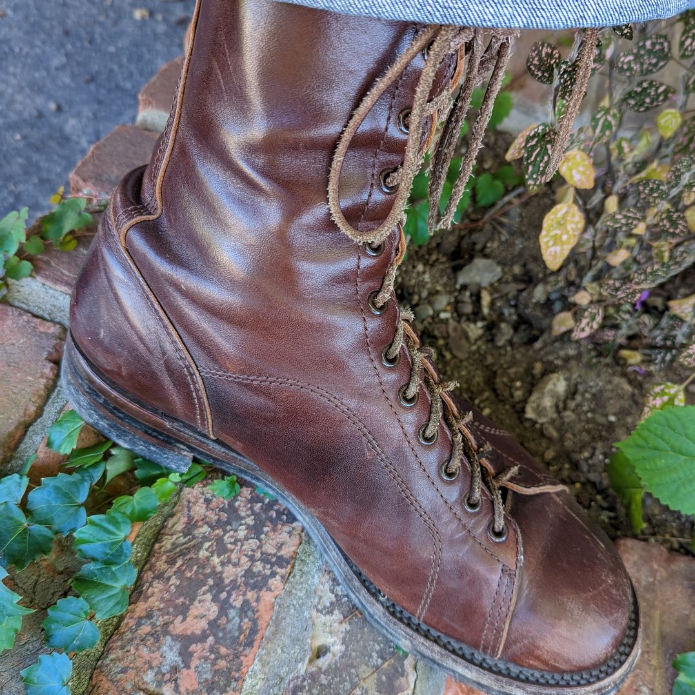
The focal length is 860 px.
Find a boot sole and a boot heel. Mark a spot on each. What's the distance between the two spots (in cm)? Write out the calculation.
Boot sole: pixel (358, 585), depth ≈ 40.1 cm
Boot heel: pixel (115, 415), depth ≈ 39.6 cm
Offset in the image plane ≈ 13.7 cm
Depth offset = 40.1 − 39.6 = 0.5 cm
Distance = √(offset in the image plane² + depth offset²) = √(13.7² + 0.5²) = 13.7 cm
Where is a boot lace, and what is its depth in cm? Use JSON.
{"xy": [439, 145], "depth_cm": 34.2}
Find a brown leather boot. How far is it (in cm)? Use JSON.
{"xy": [332, 342], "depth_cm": 35.1}
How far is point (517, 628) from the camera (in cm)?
38.5
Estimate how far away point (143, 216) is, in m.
0.350
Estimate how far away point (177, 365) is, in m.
0.369
